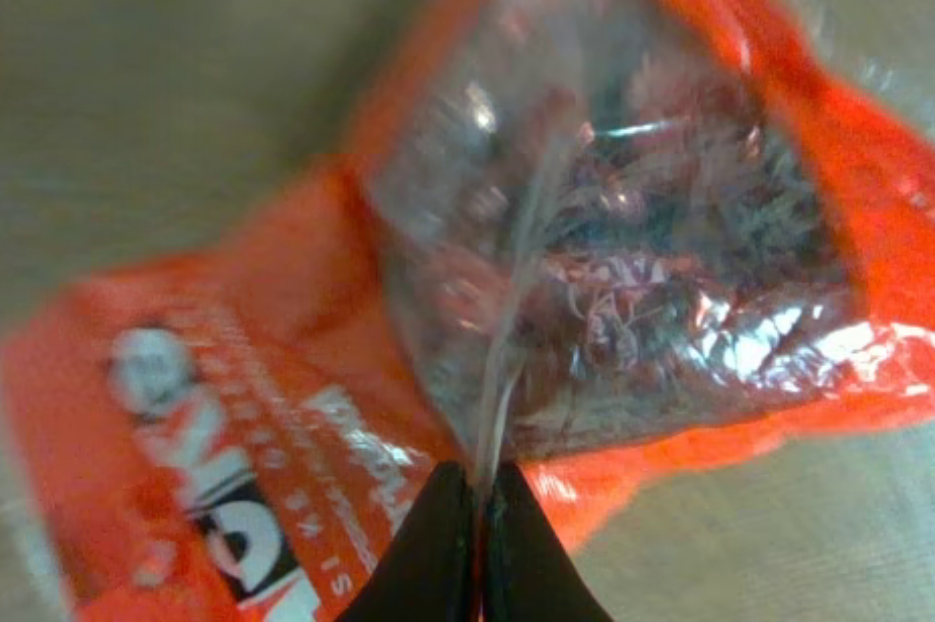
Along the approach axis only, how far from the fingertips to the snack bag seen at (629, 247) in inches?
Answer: 1.8 inches
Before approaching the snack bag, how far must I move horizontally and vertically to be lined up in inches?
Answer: right: 1.2 inches; up: 0.8 inches
